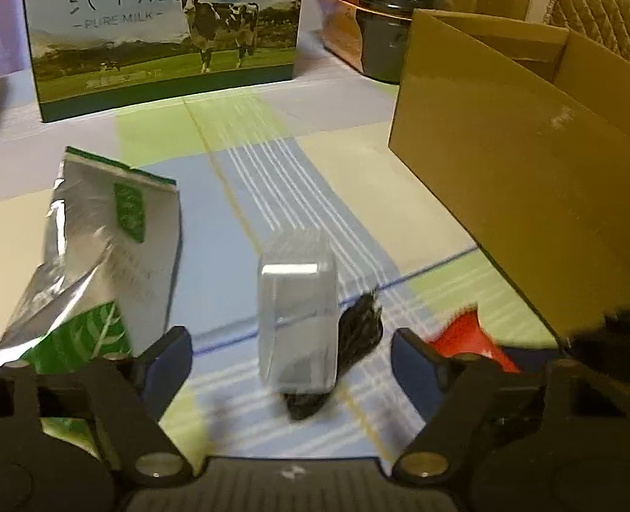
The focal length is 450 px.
Operator: Camera-wise, the snack bag seen at (102, 265) or the milk carton case seen at (168, 4), which is closer?
Robot: snack bag
Operator: Camera-wise, the surface at (9, 67) or the surface at (462, 437), which is closer?
Robot: surface at (462, 437)
Operator: Camera-wise, the surface at (457, 232) or the surface at (199, 438), which is closer?
Robot: surface at (199, 438)
Operator: Camera-wise, the surface at (294, 133) or the surface at (398, 252), which is closer?
Robot: surface at (398, 252)
